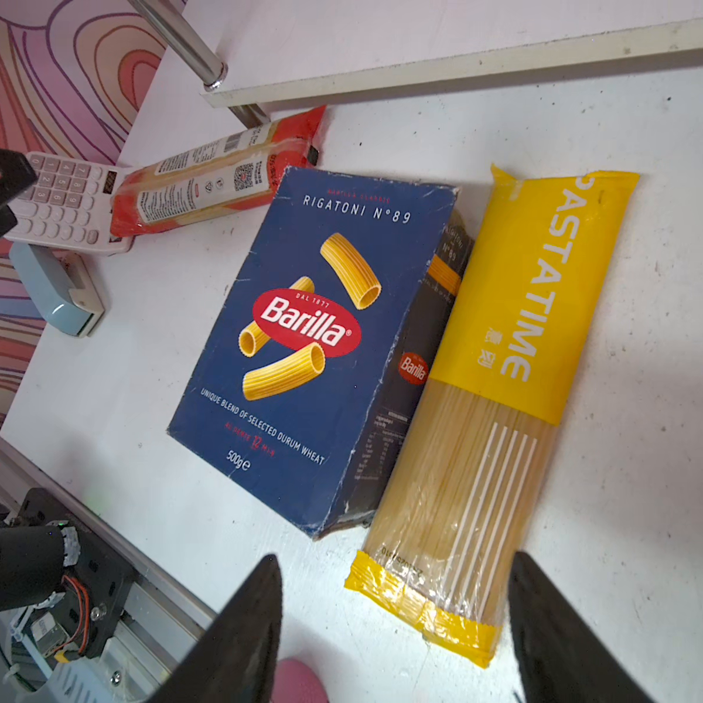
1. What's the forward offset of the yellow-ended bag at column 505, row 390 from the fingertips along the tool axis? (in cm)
Estimated 13.0 centimeters.
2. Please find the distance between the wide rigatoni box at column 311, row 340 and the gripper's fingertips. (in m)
Distance is 0.161 meters.
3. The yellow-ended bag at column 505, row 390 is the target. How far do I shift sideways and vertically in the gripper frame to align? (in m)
Go 0.070 meters to the right and 0.034 meters down.
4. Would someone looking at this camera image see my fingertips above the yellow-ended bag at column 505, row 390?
No.
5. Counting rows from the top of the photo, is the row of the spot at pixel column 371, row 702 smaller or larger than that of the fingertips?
The row number is larger for the spot at pixel column 371, row 702.
